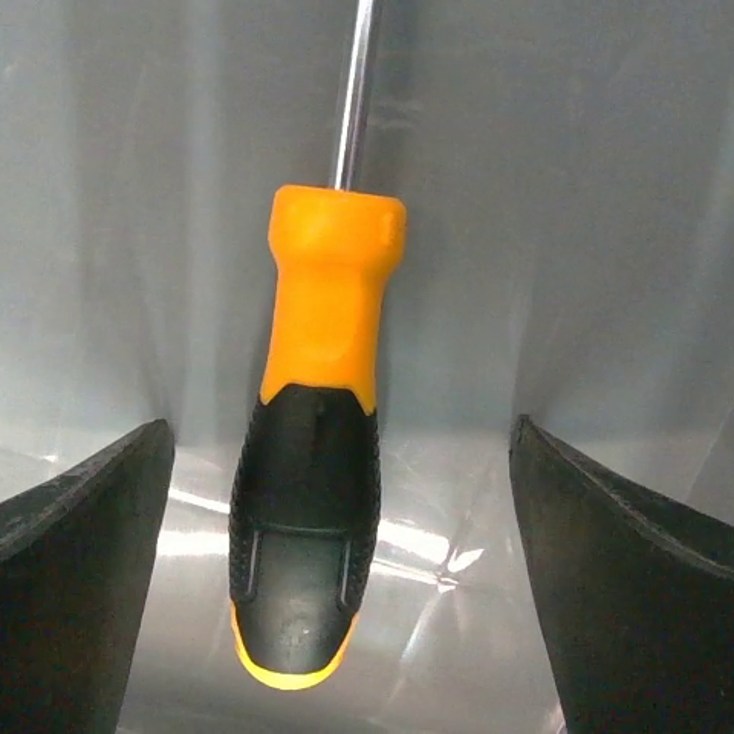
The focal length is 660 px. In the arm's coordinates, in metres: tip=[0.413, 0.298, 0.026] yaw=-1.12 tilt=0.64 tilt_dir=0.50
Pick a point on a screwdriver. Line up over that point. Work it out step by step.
Screwdriver: pixel (306, 482)
Going straight down, the gripper lands at: (339, 441)
Error right in the image ≈ -0.005 m
Error up in the image ≈ 0.001 m
Image right, in the arm's axes = (cos(yaw), sin(yaw)) = (cos(-1.12), sin(-1.12)) = (0.436, -0.900)
Image up, in the arm's axes = (-sin(yaw), cos(yaw)) = (0.900, 0.436)
Move = error right × image right + error up × image up = -0.005 × (0.436, -0.900) + 0.001 × (0.900, 0.436) = (-0.001, 0.005) m
Goal = tip + move = (0.413, 0.298) + (-0.001, 0.005) = (0.412, 0.303) m
Length of the move = √((-0.001)² + 0.005²) = 0.005 m
Lined up to begin with (within 0.02 m)? 0.005 < 0.02, so yes
